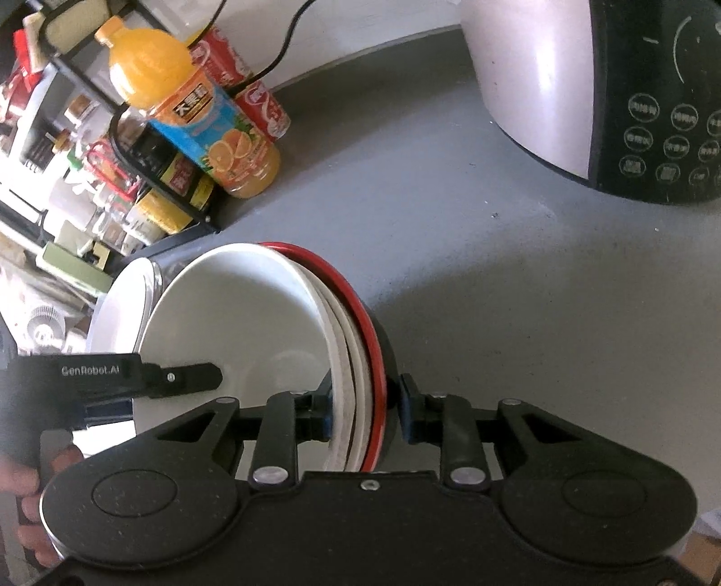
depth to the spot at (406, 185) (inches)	12
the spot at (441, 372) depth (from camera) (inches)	9
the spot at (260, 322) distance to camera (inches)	8
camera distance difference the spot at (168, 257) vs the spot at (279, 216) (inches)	3
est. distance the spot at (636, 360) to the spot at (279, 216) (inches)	14
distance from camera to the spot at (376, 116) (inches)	14
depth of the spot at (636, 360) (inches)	7
